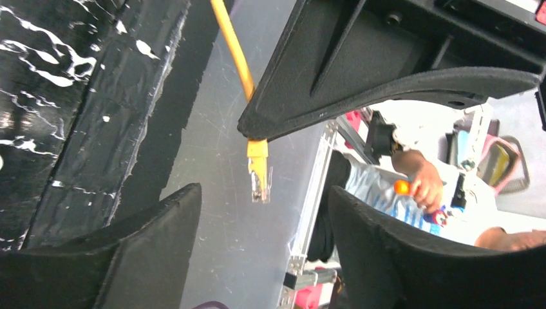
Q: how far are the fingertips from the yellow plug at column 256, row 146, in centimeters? Around 2.9 centimeters.
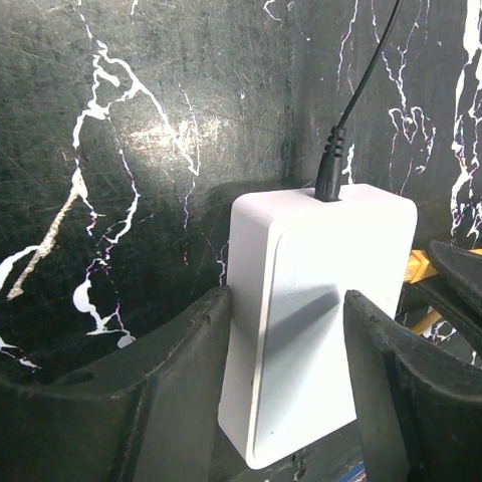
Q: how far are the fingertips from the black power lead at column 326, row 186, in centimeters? Around 4.0 centimeters.
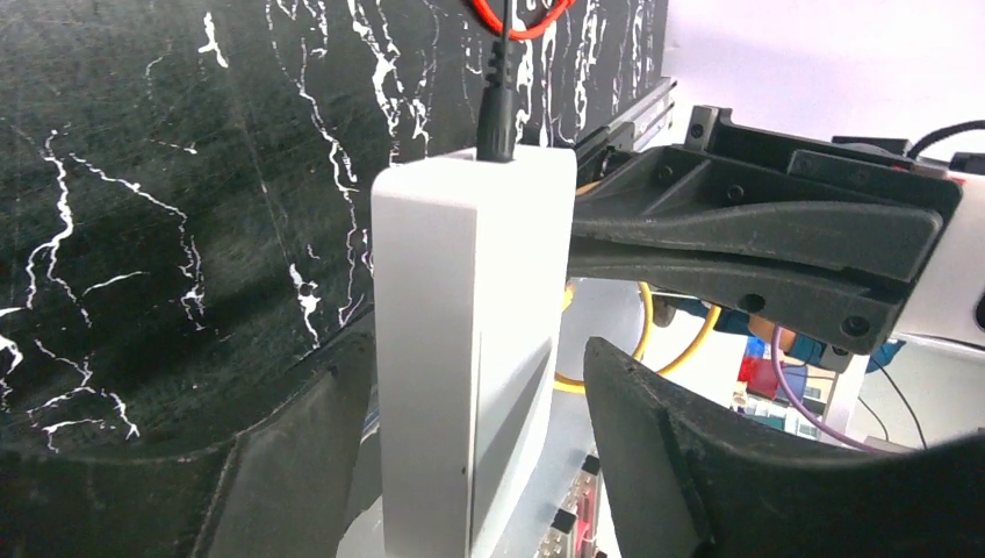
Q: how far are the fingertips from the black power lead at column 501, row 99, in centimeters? Around 7.2 centimeters.
